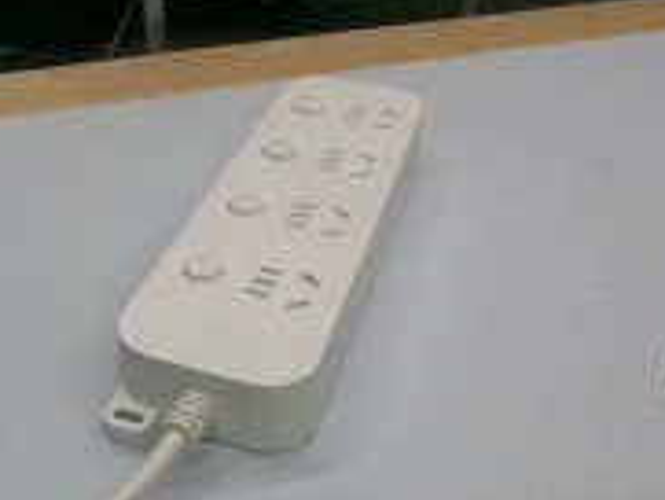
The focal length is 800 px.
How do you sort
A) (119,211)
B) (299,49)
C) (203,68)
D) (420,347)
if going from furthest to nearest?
(299,49)
(203,68)
(119,211)
(420,347)

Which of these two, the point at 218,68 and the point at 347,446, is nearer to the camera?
the point at 347,446

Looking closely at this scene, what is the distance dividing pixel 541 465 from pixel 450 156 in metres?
0.191

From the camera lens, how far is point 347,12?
2.276 metres

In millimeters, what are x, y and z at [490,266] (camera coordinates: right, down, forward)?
(64, 7, 335)

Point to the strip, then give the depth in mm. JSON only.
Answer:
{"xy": [277, 251], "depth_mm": 282}

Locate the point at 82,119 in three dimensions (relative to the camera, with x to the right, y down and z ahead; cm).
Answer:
(-13.4, -7.0, 41.6)

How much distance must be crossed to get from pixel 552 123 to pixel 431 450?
241mm

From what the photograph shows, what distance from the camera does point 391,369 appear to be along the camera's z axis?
0.283 m

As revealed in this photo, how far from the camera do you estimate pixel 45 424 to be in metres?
0.250

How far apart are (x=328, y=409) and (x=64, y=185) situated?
0.589ft

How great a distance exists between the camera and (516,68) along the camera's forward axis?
0.493 metres

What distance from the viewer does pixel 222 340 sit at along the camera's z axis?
0.243m

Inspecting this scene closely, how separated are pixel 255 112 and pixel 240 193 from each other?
0.428ft

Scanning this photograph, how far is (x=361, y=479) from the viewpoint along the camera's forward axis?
242mm

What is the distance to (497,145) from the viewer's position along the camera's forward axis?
0.418 metres

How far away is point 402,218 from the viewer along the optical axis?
14.11 inches

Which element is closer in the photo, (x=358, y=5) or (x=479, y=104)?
(x=479, y=104)
